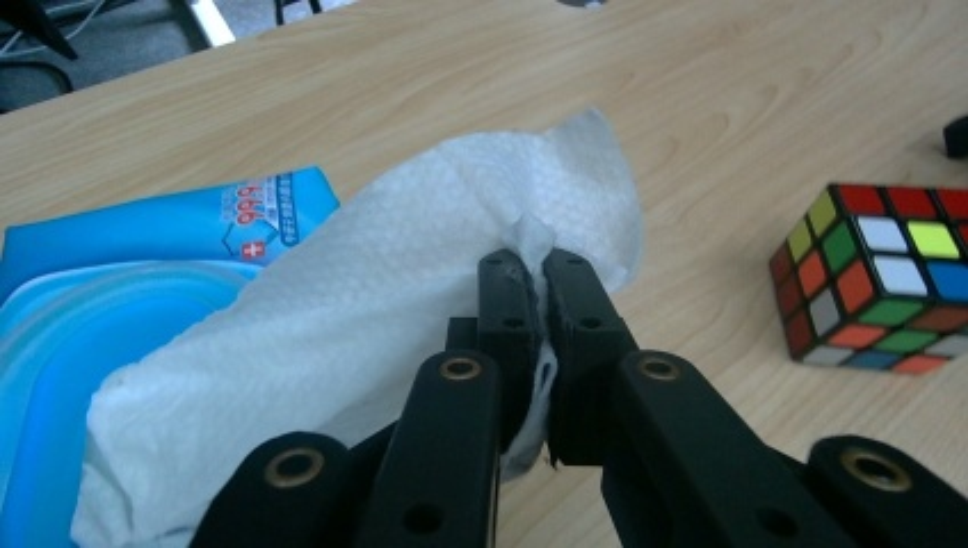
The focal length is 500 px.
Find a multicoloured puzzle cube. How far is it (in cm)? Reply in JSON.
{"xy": [868, 263], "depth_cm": 17.6}
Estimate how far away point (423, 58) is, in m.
0.338
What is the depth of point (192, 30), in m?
1.352
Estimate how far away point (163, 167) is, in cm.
28.0
